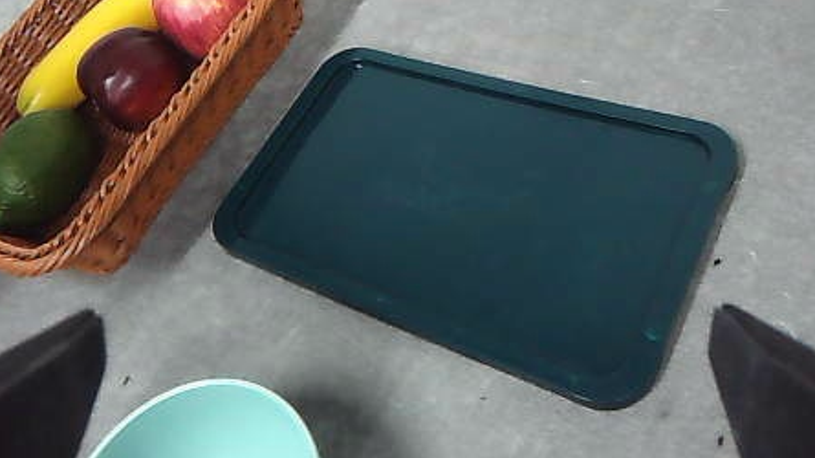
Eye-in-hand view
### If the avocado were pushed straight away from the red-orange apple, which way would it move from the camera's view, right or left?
Left

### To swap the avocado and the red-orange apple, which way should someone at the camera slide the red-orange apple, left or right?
Left

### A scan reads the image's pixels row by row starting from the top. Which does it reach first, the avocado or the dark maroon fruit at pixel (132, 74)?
The dark maroon fruit

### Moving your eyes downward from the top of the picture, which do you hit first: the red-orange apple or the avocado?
The red-orange apple

